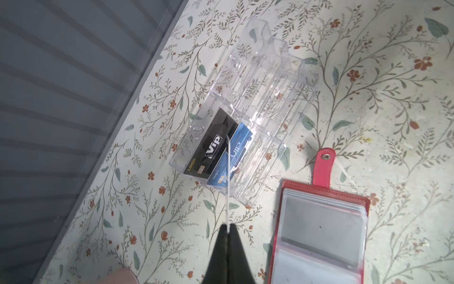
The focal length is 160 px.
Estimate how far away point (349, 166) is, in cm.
21.6
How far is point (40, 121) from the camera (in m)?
0.30
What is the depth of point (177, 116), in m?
0.33
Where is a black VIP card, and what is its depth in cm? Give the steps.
Pixel: (223, 126)
Endpoints: (196, 176), (228, 115)
Span in pixels = √((228 - 196)² + (176 - 115)²) = 69 px
True span ≈ 8.4 cm
Distance = focal length · true span / span in pixels = 160 · 8.4 / 69 = 19.5 cm
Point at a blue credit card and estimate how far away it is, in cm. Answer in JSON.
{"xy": [243, 135], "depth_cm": 21.6}
